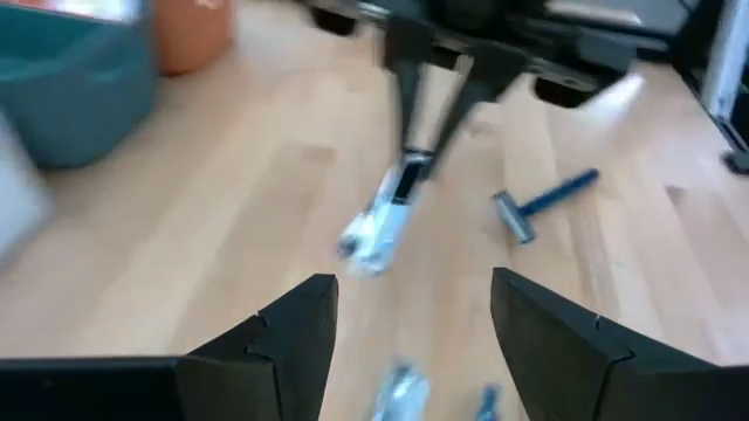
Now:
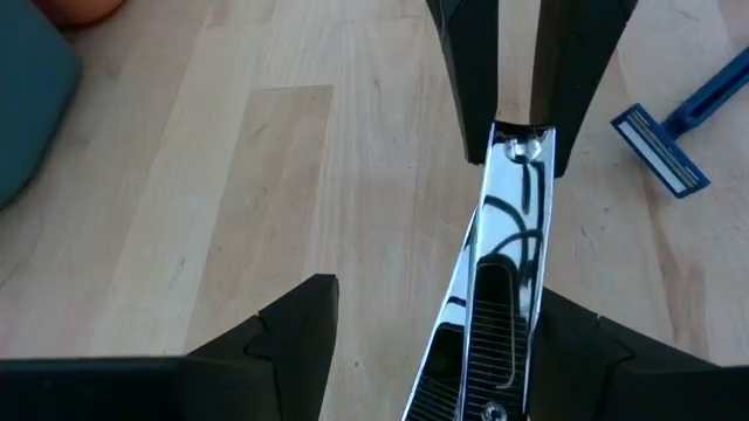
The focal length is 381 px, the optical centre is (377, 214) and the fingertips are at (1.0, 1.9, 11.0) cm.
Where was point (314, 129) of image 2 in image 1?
[316, 175]
